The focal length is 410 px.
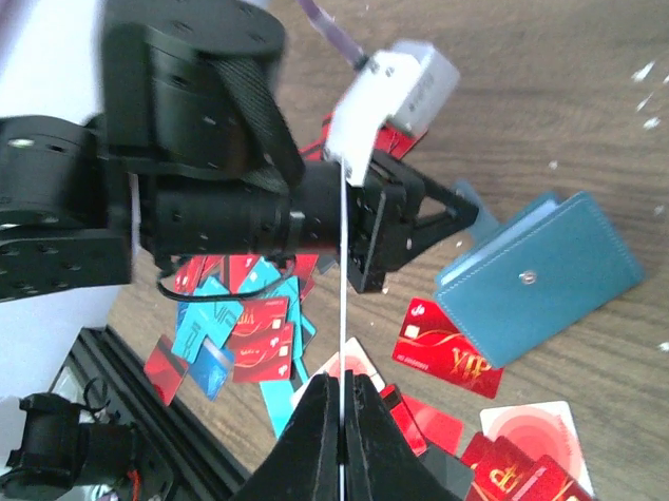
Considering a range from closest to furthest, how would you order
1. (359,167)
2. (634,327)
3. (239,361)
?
(359,167), (634,327), (239,361)

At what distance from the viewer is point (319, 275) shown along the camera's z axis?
1.356 ft

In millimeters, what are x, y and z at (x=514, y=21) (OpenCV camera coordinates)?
(169, -215, 383)

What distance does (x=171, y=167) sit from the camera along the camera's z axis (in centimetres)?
17.4

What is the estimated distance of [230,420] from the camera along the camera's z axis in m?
0.41

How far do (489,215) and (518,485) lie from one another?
0.17m

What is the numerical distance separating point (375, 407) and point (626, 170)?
29.2 centimetres

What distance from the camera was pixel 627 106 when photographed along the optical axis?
293 mm

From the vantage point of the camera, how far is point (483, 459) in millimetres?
265

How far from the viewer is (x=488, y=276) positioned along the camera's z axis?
0.25 meters

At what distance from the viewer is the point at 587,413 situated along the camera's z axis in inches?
9.53

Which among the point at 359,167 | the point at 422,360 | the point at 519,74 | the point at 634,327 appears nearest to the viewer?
the point at 359,167

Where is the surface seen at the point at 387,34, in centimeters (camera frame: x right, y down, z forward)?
(6.4, -26.1, 49.3)

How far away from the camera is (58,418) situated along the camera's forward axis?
403 millimetres

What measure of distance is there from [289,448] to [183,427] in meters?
0.46

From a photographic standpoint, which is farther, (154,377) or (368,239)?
(154,377)

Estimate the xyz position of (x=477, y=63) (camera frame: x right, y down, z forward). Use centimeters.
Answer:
(13.7, -17.9, 39.2)

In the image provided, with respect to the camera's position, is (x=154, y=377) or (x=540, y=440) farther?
(x=154, y=377)

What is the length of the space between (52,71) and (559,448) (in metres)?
0.75

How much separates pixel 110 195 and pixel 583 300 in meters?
0.27

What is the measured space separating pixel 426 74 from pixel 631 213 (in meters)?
0.17

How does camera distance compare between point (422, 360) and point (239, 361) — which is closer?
point (422, 360)

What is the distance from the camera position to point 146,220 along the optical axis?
0.638ft
